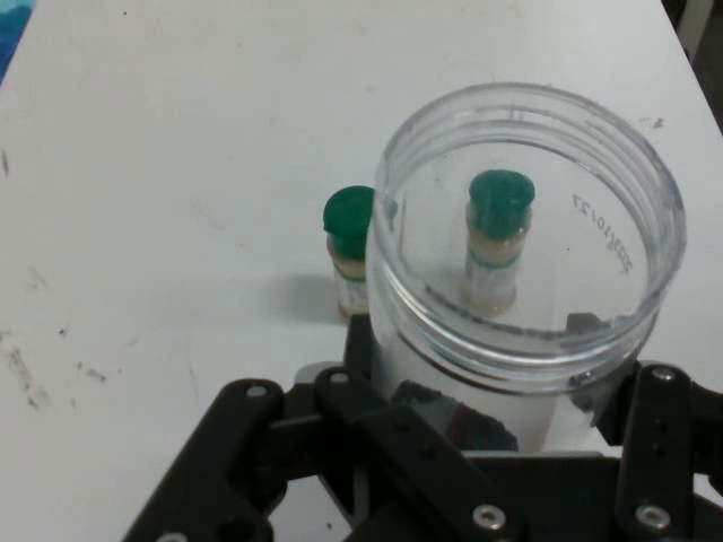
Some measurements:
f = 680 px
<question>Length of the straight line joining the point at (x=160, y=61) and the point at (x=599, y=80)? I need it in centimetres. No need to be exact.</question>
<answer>Around 38cm.</answer>
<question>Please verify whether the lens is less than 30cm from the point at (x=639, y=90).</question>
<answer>No.</answer>
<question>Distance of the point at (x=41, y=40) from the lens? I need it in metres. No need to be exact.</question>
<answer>I'd say 0.64m.</answer>
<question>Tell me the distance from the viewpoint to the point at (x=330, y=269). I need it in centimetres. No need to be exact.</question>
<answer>47cm, roughly.</answer>
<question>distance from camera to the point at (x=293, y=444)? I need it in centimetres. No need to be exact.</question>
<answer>Looks like 14cm.</answer>
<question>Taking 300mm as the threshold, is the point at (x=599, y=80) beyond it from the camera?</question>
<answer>Yes.</answer>
